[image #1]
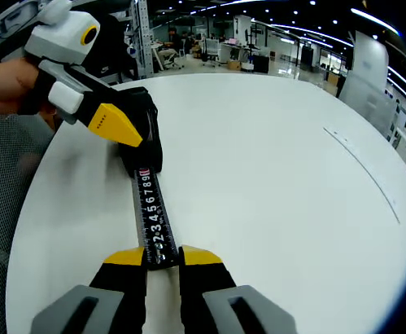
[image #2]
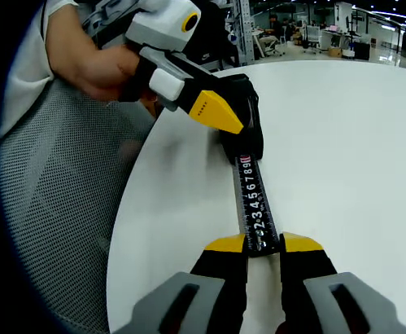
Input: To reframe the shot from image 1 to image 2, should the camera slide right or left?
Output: left
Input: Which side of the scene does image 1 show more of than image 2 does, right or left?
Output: right
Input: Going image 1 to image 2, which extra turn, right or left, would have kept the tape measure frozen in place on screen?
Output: right
